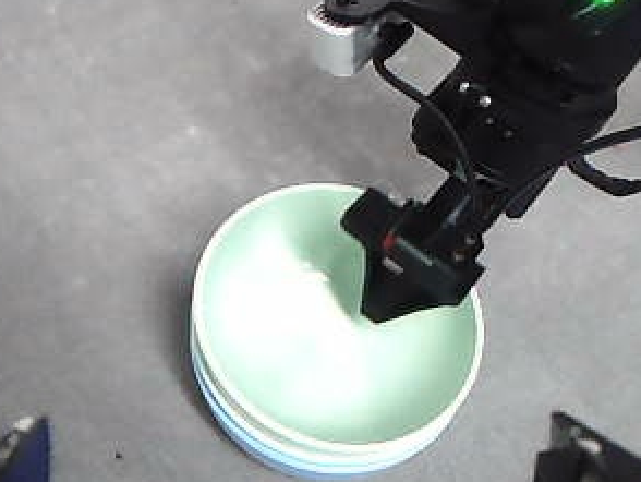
The depth of point [537, 236] is 60.9 cm.
Point [578, 236] has a depth from the camera of 61.4 cm.
Along the camera's viewing axis, point [64, 193] is 58.2 cm out.
The estimated depth of point [404, 123] from the camera is 65.3 cm.
The distance between the lens and point [134, 177] is 59.6 cm.
The z-distance from the camera to point [184, 208] is 58.7 cm.
The camera sees point [421, 336] at a depth of 49.2 cm.
As the crow flies, point [404, 123] to point [421, 336] is 20.4 cm.
